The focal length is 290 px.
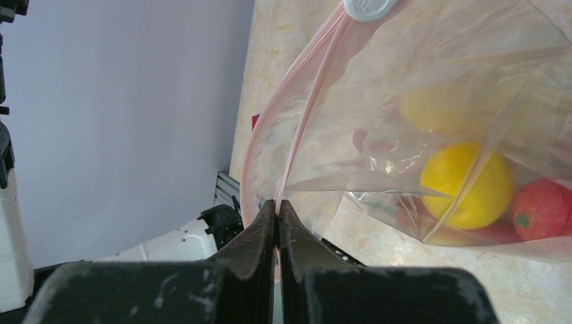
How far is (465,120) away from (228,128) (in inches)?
25.70

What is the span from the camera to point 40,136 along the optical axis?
0.60m

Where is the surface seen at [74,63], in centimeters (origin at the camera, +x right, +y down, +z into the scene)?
(-44.2, -21.1, 60.2)

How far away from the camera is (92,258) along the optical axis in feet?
2.36

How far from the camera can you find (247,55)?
751mm

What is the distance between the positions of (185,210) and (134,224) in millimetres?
132

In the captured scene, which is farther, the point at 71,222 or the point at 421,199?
the point at 71,222

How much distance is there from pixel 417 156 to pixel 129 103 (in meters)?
0.65

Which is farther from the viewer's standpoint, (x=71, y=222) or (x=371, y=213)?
(x=71, y=222)

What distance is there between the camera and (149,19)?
0.66 m

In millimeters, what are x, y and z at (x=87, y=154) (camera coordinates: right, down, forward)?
(-453, -21, 657)

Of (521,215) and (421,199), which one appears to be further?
(421,199)

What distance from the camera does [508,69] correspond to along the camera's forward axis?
27.0cm

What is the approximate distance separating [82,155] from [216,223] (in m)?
0.38

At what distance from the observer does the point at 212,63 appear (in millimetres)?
764

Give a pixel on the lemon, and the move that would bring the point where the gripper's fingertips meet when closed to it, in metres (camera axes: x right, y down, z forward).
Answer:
[465,183], offset (0.167, -0.002, 0.115)

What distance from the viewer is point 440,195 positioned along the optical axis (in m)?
0.28

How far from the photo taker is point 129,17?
25.00 inches
